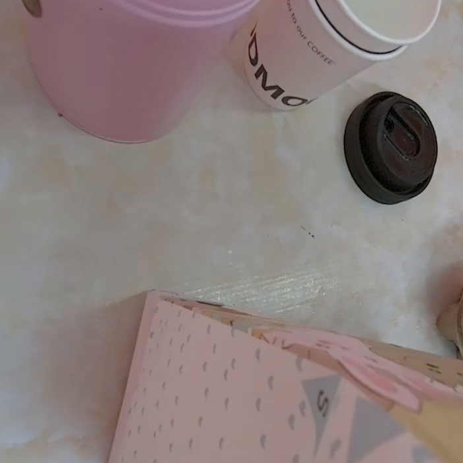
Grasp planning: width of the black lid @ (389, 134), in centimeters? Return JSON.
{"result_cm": 9}
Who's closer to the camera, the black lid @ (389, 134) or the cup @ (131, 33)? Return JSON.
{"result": "cup"}
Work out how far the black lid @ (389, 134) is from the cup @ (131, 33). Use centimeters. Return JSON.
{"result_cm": 24}
